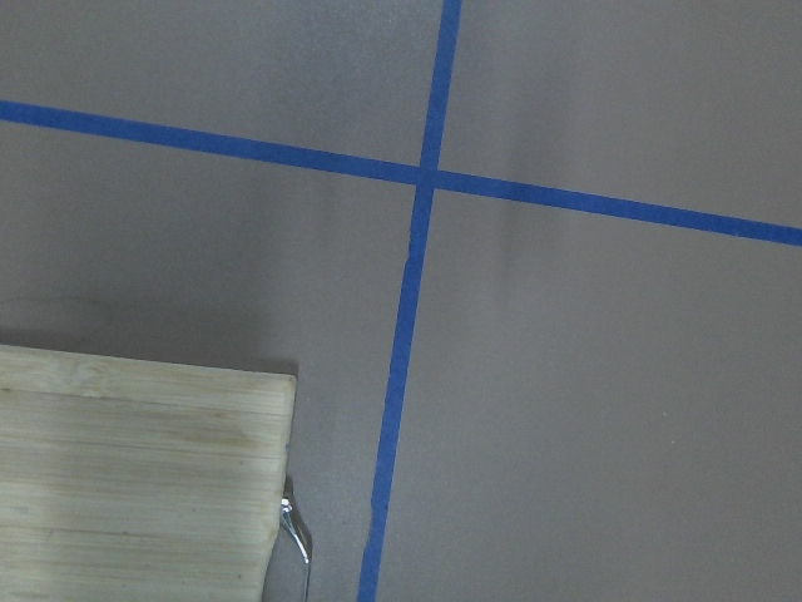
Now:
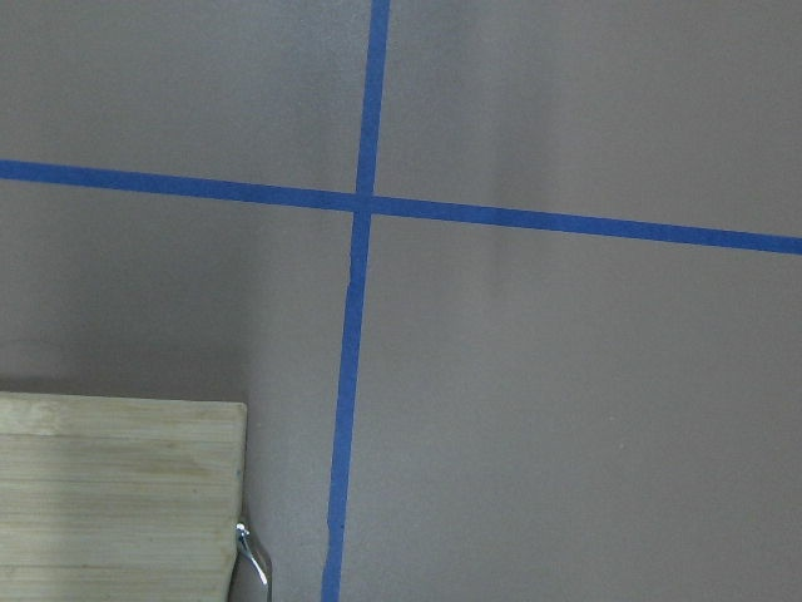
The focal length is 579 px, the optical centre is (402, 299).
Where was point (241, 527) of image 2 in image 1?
[285, 502]
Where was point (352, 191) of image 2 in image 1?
[416, 163]
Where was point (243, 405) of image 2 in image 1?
[294, 378]
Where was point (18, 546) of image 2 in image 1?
[57, 509]
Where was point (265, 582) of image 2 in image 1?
[306, 560]
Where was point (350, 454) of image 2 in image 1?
[398, 435]
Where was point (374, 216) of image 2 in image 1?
[436, 191]
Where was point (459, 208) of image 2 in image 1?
[524, 188]
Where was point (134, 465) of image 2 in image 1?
[181, 433]
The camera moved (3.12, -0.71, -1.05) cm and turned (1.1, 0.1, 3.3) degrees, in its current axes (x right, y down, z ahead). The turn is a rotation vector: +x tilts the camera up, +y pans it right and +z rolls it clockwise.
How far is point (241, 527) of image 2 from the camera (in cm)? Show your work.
In image 1: (285, 502)
Lens distortion: small
Without the rotation = (285, 502) rotated by (-1.1, -0.1, -3.3) degrees = (295, 521)
Shift in x = 295 − 241 = 54 px
Pixels from centre = 295 − 402 = -107 px
Depth = (focal length × move right − pixels from centre × move ahead) / shift = (579 × 3.12 − (-107) × (-1.05)) / 54 = (1806.48 − 112.35) / 54 = 1694.13 / 54 = 31.4 cm
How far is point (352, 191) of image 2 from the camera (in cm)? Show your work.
In image 1: (416, 163)
Lens distortion: small
Without the rotation = (416, 163) rotated by (-1.1, -0.1, -3.3) degrees = (407, 174)
Shift in x = 407 − 352 = 55 px
Pixels from centre = 407 − 402 = 5 px
Depth = (focal length × move right − pixels from centre × move ahead) / shift = (579 × 3.12 − 5 × (-1.05)) / 55 = (1806.48 − (-5.25)) / 55 = 1811.73 / 55 = 32.9 cm
